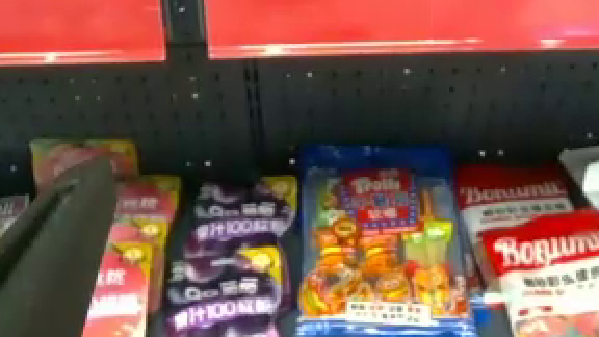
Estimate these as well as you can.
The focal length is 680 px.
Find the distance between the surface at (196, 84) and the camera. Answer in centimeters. 70.1
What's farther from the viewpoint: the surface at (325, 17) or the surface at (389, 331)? surface at (389, 331)
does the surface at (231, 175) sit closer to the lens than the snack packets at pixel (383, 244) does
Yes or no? No
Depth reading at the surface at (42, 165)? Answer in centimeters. 72.6
